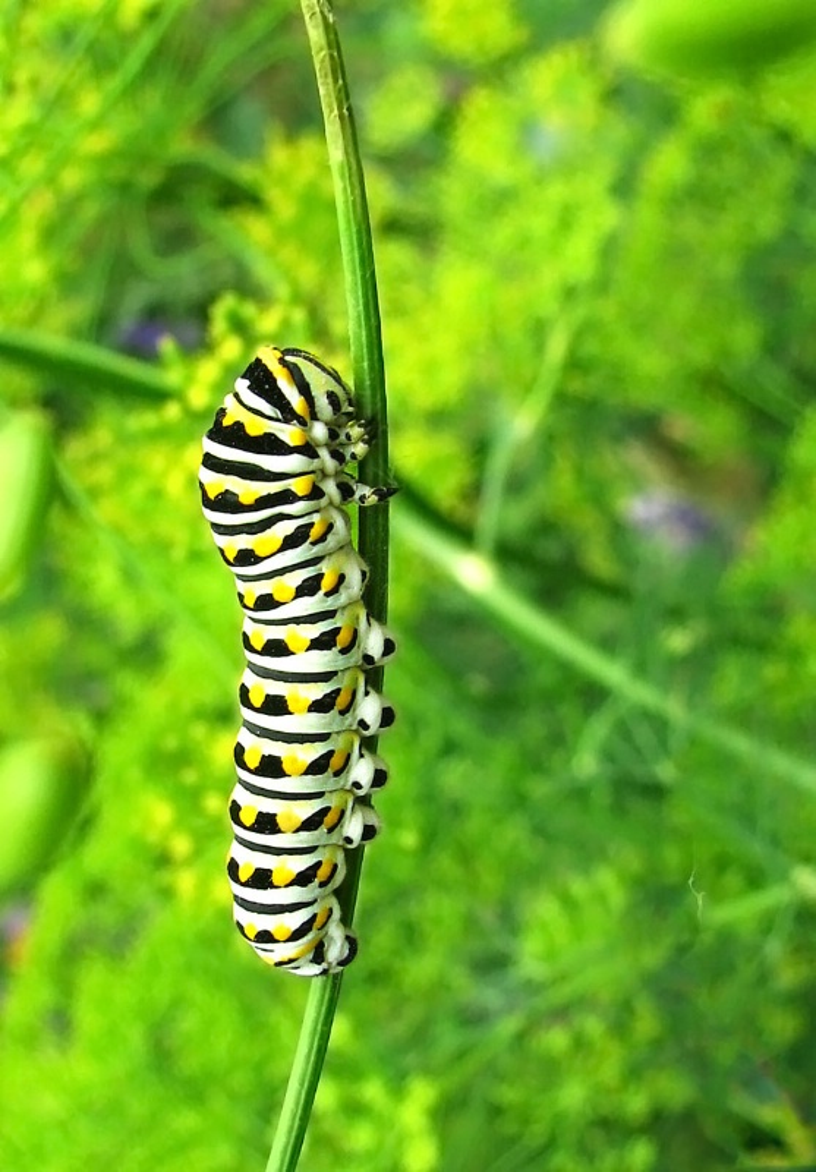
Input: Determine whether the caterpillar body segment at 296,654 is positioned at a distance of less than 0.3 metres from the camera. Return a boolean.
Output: true
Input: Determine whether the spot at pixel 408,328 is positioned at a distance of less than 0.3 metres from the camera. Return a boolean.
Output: true
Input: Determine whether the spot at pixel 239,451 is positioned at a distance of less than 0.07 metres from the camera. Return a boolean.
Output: false
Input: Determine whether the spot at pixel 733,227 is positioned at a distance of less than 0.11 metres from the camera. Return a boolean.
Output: false
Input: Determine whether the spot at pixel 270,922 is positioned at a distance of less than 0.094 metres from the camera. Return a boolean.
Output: false
